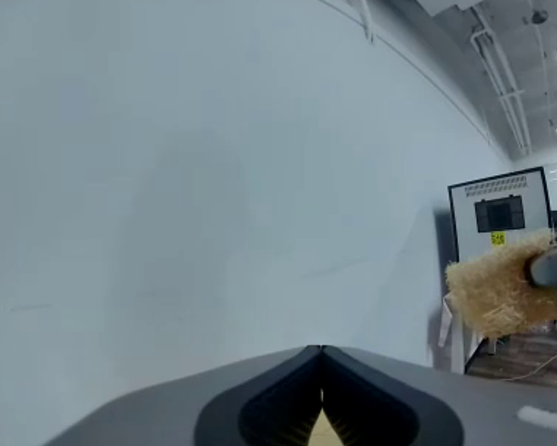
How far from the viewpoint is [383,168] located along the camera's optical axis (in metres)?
0.754

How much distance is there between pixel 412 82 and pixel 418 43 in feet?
2.386

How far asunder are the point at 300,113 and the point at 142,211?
48.2cm

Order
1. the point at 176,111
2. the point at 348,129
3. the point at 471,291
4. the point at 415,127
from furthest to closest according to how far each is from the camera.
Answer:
the point at 415,127 > the point at 348,129 > the point at 176,111 > the point at 471,291

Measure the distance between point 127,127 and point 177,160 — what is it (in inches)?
4.98

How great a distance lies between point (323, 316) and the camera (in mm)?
548

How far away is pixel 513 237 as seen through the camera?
1.837ft

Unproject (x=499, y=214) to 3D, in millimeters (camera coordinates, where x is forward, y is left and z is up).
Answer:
(612, -868, 51)

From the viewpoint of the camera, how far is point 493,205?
2.075 feet

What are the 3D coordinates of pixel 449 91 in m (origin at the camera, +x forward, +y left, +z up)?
(1.401, -1.421, 1.188)

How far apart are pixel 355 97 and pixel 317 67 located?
0.182 m

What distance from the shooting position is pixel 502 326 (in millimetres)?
97

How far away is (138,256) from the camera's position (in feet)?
1.271

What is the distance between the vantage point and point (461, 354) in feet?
2.137

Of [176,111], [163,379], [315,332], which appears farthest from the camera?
[315,332]

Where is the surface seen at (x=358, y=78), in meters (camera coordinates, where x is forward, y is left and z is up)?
(0.774, -0.307, 0.601)

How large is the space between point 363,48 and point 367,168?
650 mm

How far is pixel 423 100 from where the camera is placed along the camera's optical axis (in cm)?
105.9

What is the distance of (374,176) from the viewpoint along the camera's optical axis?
721 mm

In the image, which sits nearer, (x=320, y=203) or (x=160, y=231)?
(x=160, y=231)

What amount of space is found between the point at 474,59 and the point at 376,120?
9.958 feet

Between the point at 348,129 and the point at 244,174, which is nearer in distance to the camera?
the point at 244,174
